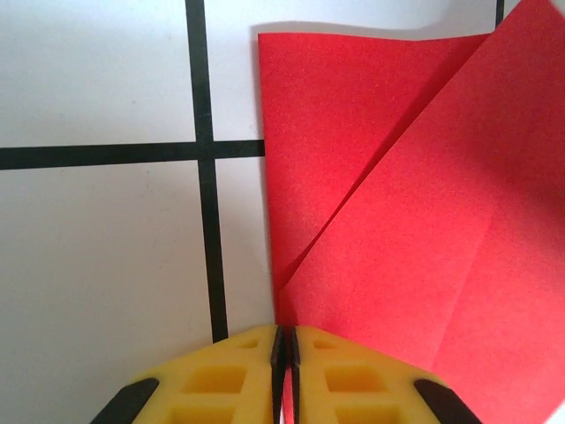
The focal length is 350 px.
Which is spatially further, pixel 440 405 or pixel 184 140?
pixel 184 140

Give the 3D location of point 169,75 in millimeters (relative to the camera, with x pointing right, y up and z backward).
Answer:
(-23, 29, -73)

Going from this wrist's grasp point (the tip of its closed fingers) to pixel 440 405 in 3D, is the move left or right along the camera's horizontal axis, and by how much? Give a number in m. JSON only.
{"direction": "right", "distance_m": 0.024}

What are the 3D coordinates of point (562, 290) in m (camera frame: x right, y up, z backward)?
(0.110, -0.030, -0.135)

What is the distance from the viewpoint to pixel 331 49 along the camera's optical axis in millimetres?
86

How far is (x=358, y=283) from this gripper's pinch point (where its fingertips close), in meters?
0.03

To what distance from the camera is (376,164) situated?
0.10 metres

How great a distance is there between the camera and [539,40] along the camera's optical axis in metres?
0.11

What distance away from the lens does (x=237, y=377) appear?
0.232ft

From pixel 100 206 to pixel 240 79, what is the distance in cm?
4.1

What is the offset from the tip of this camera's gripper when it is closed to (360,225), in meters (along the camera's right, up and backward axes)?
(0.021, 0.031, -0.003)

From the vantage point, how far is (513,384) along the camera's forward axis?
14.4 cm

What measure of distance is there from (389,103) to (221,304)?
6.9 centimetres

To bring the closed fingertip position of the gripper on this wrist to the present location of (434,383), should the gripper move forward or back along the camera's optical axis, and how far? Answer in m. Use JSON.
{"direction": "back", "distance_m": 0.032}

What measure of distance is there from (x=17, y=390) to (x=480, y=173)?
135 millimetres

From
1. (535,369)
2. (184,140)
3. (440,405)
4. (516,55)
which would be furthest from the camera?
(535,369)

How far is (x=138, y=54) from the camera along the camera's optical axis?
7.0 cm

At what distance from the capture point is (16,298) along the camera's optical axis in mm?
67

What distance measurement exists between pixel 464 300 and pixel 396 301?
32 mm

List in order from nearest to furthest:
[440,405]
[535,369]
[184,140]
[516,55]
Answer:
[440,405] → [184,140] → [516,55] → [535,369]

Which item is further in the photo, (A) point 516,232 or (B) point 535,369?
(B) point 535,369

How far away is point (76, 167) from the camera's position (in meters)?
0.07

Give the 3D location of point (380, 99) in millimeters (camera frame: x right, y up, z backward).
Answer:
(27, 31, -94)

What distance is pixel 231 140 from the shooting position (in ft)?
0.27

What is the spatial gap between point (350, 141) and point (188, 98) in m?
0.04

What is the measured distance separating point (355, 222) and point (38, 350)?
7.8cm

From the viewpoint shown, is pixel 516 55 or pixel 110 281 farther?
pixel 516 55
